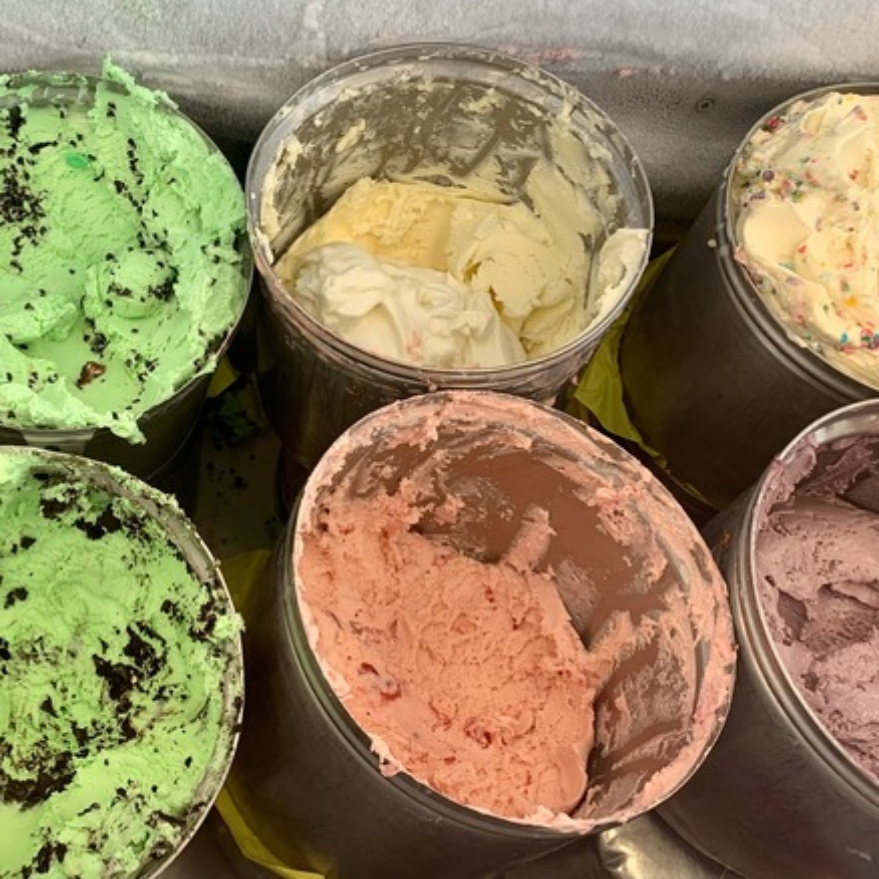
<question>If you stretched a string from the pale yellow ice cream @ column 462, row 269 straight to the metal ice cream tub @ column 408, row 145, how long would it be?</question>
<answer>~8.6 cm</answer>
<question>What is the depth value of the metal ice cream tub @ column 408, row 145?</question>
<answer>~98.4 cm</answer>
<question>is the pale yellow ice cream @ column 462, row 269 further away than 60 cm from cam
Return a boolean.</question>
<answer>True</answer>
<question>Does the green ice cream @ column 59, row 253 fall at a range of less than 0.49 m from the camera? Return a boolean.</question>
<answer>False</answer>
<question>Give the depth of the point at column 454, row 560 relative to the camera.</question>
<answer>~90.5 cm</answer>
